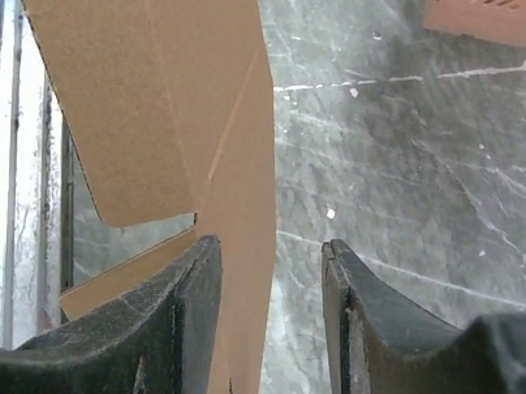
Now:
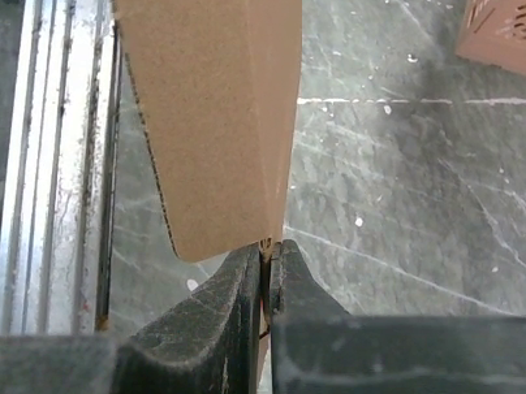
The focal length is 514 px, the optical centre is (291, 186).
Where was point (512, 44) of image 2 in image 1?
[479, 9]
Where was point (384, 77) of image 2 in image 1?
[348, 58]
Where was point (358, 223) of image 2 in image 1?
[330, 214]
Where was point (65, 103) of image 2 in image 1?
[19, 116]
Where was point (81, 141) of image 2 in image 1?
[36, 153]
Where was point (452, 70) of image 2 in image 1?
[421, 45]
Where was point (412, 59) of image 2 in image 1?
[376, 36]
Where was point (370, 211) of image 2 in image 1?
[342, 201]
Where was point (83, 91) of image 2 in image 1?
[36, 102]
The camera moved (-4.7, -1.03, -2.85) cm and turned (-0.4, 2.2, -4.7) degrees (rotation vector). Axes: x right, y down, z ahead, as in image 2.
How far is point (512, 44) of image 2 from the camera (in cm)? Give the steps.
Same point in image 1: (479, 9)
Lens distortion: small
Corrected for the turn = (479, 9) rotated by (0.4, -2.2, 4.7) degrees = (471, 22)
Parallax in x = 471 - 512 = -41 px
Pixels from centre = 471 - 291 = 180 px
Depth = (focal length * move right - pixels from centre * move ahead) / parallax = (514 * (-4.7) - 180 * (-2.85)) / (-41) = (-2415.8 - (-513)) / (-41) = -1902.8 / (-41) = 46.4 cm
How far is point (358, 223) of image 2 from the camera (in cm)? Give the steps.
Same point in image 1: (330, 214)
Lens distortion: small
Corrected for the turn = (330, 214) rotated by (0.4, -2.2, 4.7) degrees = (308, 213)
Parallax in x = 308 - 358 = -50 px
Pixels from centre = 308 - 291 = 17 px
Depth = (focal length * move right - pixels from centre * move ahead) / parallax = (514 * (-4.7) - 17 * (-2.85)) / (-50) = (-2415.8 - (-48.45)) / (-50) = -2367.35 / (-50) = 47.3 cm
